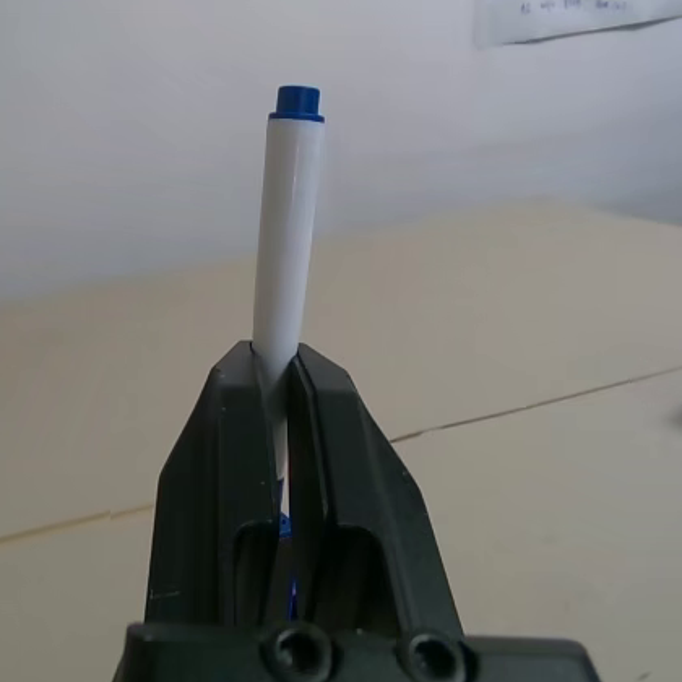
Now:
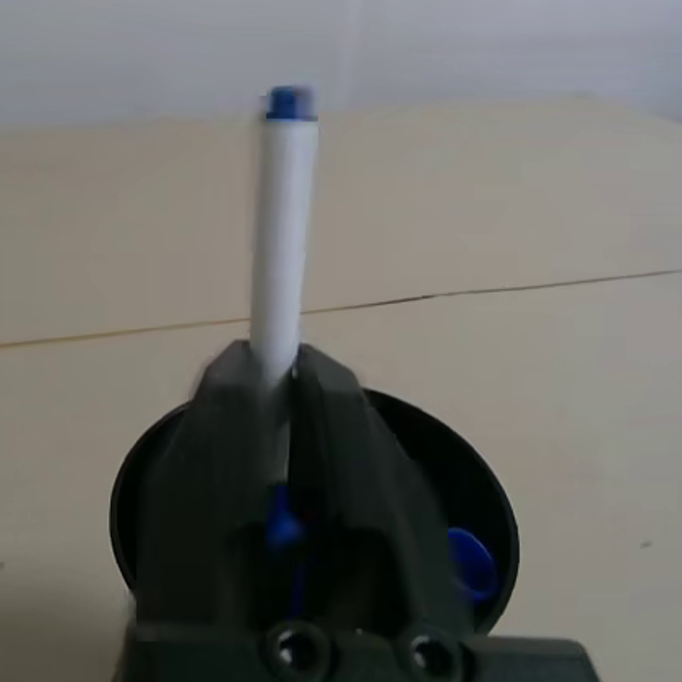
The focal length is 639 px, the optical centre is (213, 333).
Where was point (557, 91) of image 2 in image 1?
[526, 192]
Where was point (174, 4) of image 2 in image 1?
[163, 162]
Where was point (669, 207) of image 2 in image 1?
[638, 309]
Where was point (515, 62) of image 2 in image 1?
[482, 172]
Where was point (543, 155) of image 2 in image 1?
[516, 267]
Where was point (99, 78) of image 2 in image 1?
[101, 234]
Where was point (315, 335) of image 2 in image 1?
hidden
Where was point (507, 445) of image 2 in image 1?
[507, 582]
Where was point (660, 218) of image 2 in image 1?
[630, 323]
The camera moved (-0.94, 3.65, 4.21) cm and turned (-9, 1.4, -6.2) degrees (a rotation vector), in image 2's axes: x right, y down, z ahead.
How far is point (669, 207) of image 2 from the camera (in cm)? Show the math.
Same point in image 1: (638, 309)
Lens distortion: too large to triangulate
Estimated depth ≈ 53.5 cm
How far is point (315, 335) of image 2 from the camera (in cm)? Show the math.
Same point in image 1: hidden, so can't triangulate
Estimated depth ≈ 38.1 cm
